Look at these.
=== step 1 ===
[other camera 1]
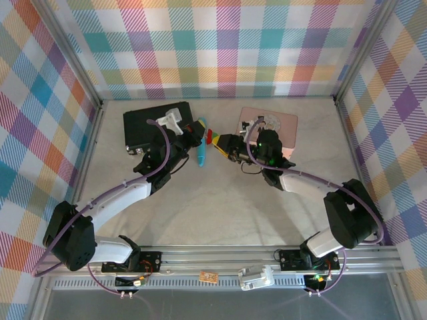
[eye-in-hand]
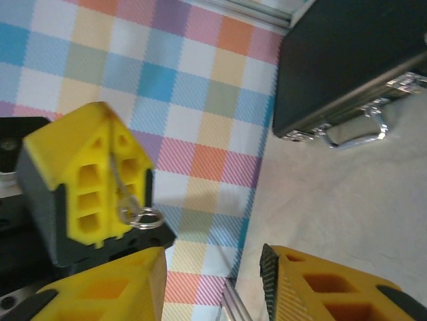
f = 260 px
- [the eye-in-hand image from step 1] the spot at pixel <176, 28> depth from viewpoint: 67.3 cm
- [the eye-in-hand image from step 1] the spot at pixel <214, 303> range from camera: 73.7 cm
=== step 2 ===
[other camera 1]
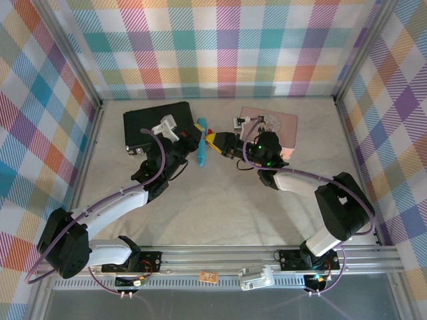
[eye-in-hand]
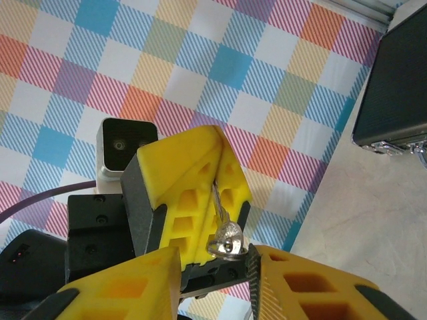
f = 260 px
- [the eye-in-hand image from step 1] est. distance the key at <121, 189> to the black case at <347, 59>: 30.9 cm
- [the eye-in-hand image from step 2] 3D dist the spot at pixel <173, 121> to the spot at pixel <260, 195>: 29.8 cm
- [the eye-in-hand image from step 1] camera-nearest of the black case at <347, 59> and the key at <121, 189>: The key
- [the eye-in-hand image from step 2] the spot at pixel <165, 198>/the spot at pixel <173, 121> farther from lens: The spot at pixel <173, 121>
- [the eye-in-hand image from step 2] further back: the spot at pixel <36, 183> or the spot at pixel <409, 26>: The spot at pixel <36, 183>
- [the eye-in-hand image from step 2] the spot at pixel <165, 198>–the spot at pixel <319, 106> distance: 65.7 cm
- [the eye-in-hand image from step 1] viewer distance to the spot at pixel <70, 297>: 6.0 cm
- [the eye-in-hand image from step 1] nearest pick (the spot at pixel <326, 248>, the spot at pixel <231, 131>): The spot at pixel <326, 248>
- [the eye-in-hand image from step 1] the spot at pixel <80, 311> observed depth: 5.8 cm
